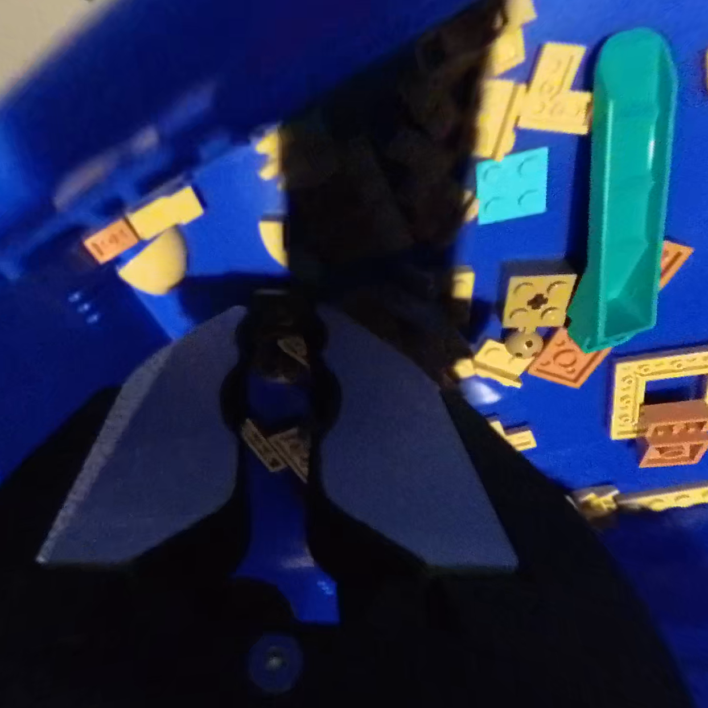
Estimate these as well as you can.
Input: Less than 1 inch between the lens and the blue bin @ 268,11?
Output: No.
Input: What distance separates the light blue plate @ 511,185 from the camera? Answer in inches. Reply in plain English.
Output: It's roughly 4.8 inches from the lens.
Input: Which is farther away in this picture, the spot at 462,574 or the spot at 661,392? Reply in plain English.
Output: It's the spot at 661,392.
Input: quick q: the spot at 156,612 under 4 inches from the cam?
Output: Yes.
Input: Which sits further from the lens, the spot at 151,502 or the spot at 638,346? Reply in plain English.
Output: The spot at 638,346 is deeper.
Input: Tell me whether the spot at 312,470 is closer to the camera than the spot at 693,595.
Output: Yes.
